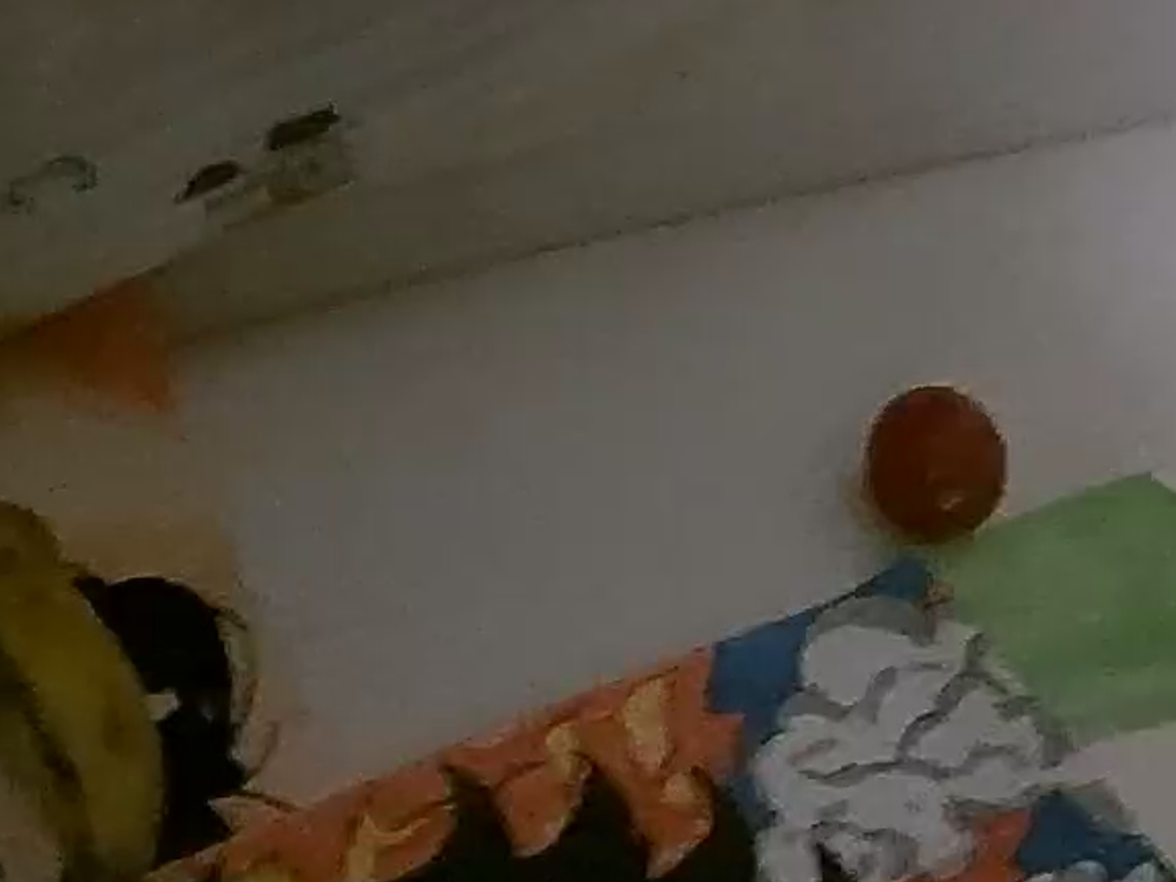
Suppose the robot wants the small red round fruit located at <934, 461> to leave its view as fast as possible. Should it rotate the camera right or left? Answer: left
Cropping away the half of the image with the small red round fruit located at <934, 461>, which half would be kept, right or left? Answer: left
